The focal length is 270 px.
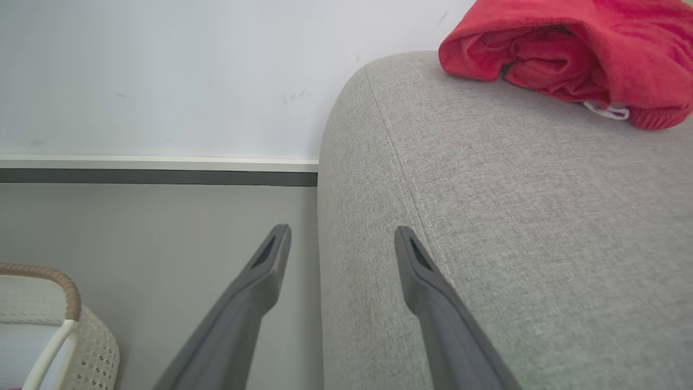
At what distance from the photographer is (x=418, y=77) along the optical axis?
233 mm

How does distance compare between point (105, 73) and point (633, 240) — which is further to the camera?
point (105, 73)

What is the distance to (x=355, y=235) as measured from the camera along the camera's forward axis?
177 millimetres

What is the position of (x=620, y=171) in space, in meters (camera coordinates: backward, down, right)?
(-0.135, -0.023, 0.148)

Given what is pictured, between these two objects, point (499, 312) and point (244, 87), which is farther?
point (244, 87)

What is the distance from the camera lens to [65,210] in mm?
486

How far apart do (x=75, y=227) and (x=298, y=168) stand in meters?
0.427

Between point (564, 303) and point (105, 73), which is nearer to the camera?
point (564, 303)

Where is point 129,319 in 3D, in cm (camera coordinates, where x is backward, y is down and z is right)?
(-38.2, 15.6, -32.2)

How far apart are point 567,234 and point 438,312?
0.291 feet

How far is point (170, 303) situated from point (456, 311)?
46.7 cm

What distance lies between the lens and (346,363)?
0.150 m

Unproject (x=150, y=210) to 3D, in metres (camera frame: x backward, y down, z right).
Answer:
(-0.516, -0.010, -0.387)

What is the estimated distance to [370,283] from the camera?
148mm

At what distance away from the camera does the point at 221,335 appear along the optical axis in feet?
0.207

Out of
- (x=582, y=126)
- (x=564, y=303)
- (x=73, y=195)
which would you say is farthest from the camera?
(x=73, y=195)

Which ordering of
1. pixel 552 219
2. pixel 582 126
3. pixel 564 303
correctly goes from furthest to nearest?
pixel 582 126 → pixel 552 219 → pixel 564 303

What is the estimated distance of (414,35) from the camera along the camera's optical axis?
16.19 inches

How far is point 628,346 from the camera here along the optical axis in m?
0.085

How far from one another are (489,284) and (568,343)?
32mm

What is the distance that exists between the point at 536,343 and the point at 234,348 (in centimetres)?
10.2

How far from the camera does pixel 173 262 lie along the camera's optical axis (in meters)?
0.452

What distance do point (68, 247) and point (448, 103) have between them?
625mm
